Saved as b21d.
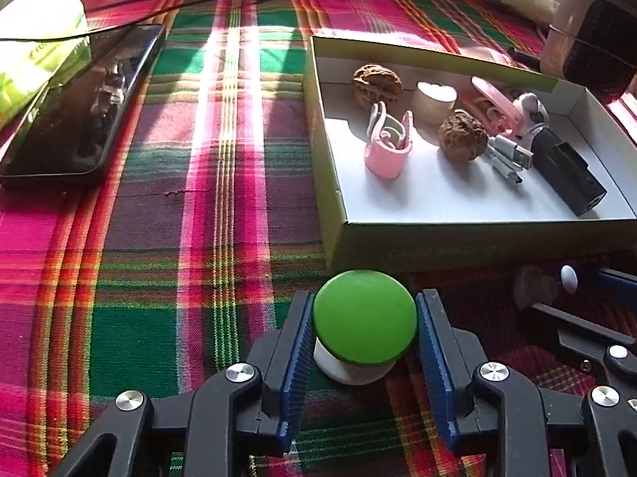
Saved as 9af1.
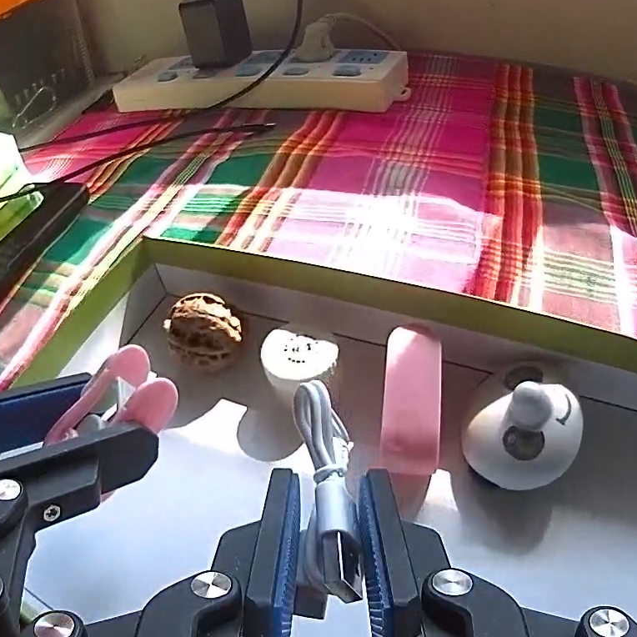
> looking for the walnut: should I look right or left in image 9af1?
Left.
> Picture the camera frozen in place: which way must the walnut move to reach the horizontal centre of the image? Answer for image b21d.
Left.
